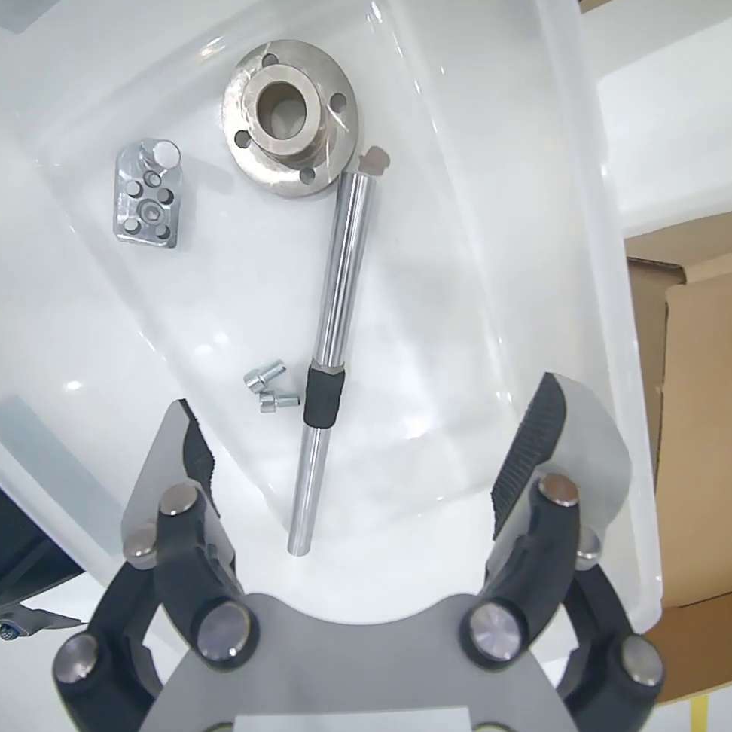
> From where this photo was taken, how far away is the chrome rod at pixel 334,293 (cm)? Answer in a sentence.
From where the picture was taken, the chrome rod at pixel 334,293 is about 18.1 centimetres away.
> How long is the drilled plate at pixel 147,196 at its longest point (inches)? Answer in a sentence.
The longest side of the drilled plate at pixel 147,196 is approximately 1.8 inches.
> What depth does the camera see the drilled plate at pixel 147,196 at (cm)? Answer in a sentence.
The drilled plate at pixel 147,196 sits 16.1 centimetres from the camera.
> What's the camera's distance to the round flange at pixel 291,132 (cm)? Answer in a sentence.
The depth of the round flange at pixel 291,132 is 14.9 centimetres.
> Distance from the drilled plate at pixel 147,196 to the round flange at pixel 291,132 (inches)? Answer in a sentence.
The Euclidean distance from the round flange at pixel 291,132 to the drilled plate at pixel 147,196 measures 2.9 inches.
